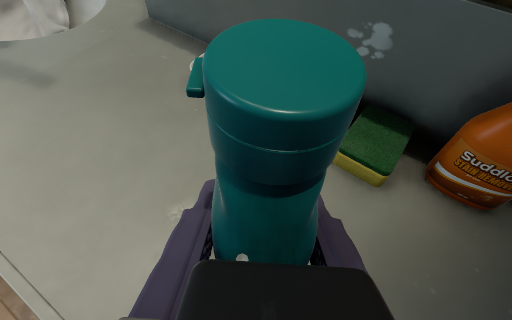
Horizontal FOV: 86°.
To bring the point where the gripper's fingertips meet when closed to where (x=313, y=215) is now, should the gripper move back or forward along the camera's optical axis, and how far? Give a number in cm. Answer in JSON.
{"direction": "back", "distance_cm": 6.9}

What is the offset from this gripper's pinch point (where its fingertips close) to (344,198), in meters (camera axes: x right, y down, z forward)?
(0.098, 0.023, 0.148)

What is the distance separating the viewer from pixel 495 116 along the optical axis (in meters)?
0.254

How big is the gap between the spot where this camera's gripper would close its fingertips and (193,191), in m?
0.162

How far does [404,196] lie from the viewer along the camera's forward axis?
0.320 metres

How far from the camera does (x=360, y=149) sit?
1.042ft

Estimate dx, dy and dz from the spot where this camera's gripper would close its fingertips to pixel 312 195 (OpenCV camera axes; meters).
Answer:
(0.015, -0.010, -0.080)

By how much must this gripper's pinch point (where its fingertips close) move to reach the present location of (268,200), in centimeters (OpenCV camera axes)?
(0.1, -0.9, -8.4)

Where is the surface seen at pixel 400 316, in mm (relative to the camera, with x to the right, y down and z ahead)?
(128, 139, 246)

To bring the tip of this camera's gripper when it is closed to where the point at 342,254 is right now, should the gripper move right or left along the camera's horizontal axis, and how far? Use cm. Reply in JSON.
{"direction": "right", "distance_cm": 2.9}

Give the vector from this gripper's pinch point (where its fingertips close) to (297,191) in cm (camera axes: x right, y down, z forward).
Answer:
(1.0, -1.2, -8.4)

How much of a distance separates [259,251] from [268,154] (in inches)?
1.54

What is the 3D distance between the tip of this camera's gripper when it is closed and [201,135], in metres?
0.214

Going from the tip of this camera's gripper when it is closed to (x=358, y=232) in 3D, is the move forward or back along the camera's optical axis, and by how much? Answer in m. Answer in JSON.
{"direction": "forward", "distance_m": 0.124}

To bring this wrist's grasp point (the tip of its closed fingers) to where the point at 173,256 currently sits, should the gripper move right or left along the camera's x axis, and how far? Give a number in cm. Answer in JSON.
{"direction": "left", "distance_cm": 3.1}

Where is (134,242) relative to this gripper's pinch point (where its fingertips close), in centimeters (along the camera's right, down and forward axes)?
(-12.3, 6.0, 10.7)

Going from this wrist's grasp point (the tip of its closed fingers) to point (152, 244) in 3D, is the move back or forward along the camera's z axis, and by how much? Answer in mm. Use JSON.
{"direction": "forward", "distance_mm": 107}

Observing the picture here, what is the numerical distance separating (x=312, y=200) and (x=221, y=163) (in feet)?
0.102

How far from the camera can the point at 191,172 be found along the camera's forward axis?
0.326 metres

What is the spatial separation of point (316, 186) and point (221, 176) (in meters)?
0.030
